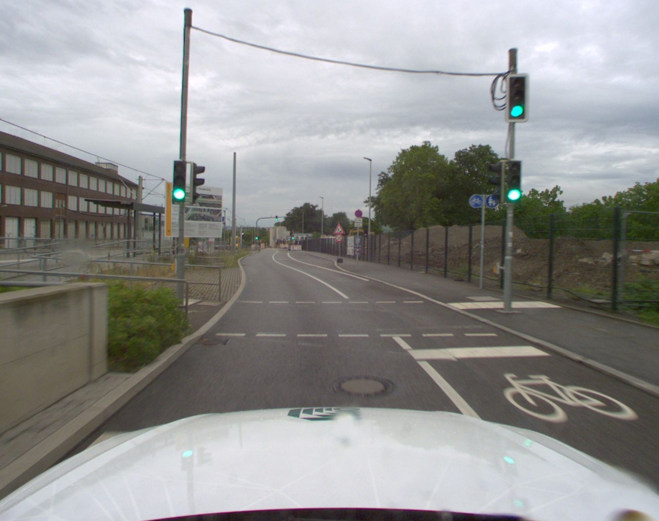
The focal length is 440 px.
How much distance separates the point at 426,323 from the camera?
8.23 m

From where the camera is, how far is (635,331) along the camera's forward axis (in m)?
7.08

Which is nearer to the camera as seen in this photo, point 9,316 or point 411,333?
point 9,316

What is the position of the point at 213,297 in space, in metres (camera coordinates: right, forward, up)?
(-3.18, 12.01, -0.97)

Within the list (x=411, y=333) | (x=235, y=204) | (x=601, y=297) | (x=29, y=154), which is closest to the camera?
(x=411, y=333)

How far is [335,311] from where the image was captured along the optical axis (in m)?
9.79

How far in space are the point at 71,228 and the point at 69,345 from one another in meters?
86.6

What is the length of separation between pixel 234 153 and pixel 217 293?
31539mm

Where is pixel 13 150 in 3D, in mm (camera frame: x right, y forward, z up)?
(-45077, 60759, 15490)

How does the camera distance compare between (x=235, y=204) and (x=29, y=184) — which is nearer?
(x=235, y=204)

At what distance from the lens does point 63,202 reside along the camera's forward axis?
74.7 meters

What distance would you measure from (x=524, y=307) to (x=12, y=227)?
7265cm

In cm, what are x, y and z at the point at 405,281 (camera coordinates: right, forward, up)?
(275, 1610, -73)

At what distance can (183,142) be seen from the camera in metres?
9.32

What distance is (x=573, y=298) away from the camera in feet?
35.2

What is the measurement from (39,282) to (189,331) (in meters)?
2.71

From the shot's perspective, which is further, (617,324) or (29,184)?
(29,184)

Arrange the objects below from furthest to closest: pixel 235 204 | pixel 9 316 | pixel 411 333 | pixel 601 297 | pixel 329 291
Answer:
1. pixel 235 204
2. pixel 329 291
3. pixel 601 297
4. pixel 411 333
5. pixel 9 316

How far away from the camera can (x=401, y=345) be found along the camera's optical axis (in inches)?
256

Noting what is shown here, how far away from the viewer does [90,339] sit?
452 centimetres

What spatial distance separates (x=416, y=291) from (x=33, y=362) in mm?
10476

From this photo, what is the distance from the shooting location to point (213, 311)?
9709 millimetres

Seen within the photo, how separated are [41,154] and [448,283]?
7358cm
